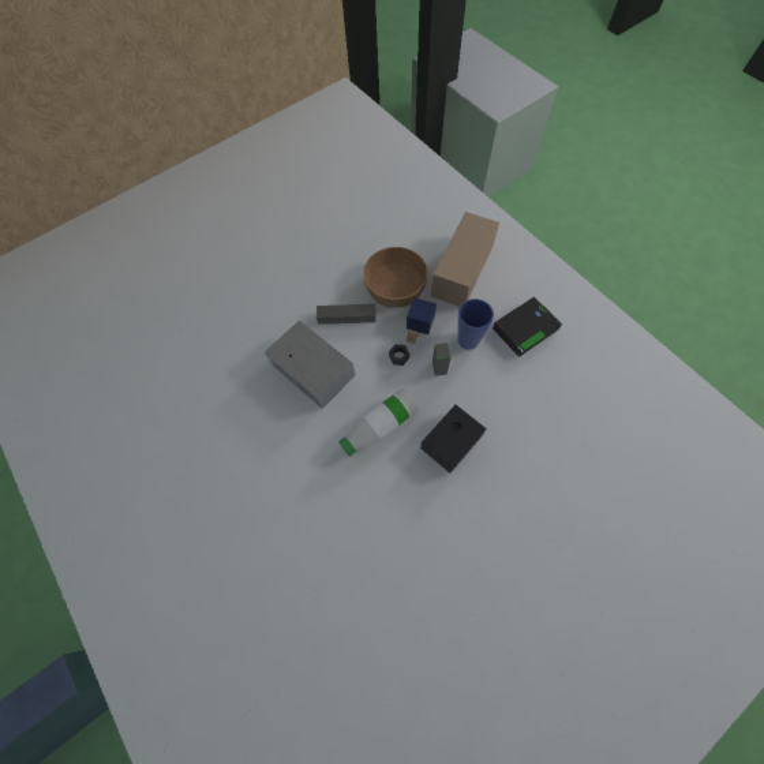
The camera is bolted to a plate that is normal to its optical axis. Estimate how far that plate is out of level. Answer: 24°
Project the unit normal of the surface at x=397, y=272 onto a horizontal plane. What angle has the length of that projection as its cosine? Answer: 90°
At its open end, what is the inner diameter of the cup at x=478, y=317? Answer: 0.051 meters
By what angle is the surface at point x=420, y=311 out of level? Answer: 1°
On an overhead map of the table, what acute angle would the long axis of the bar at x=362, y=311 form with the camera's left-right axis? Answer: 1°
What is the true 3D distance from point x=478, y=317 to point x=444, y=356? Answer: 0.108 meters
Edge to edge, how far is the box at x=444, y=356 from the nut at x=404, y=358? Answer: 0.040 meters
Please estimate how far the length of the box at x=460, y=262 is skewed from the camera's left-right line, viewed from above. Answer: 65°
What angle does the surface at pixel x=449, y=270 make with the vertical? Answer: 89°
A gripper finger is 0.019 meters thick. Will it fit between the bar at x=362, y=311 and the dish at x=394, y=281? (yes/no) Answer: no
